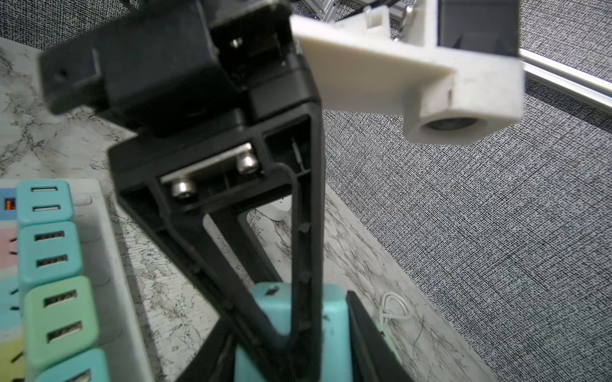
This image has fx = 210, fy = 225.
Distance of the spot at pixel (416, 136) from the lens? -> 3.7 inches.
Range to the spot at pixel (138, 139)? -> 2.4 inches.
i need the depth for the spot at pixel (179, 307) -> 8.5 inches.
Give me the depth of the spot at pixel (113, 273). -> 7.1 inches.
